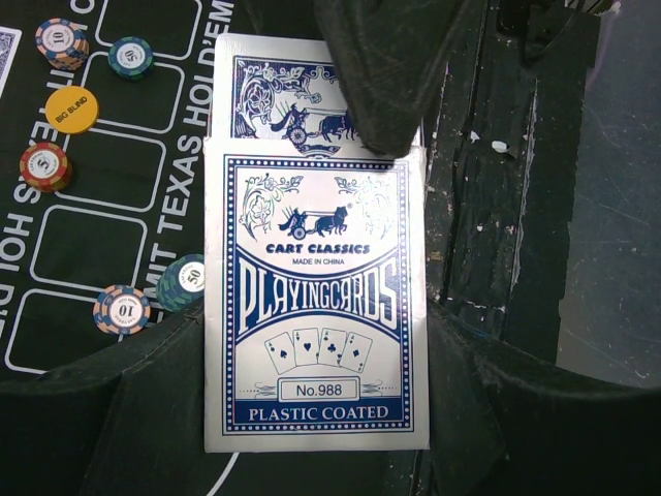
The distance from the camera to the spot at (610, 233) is 42 cm.
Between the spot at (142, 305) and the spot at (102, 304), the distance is 3 cm.
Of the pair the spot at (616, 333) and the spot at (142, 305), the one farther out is the spot at (616, 333).
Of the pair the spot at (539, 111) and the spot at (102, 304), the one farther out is the spot at (539, 111).
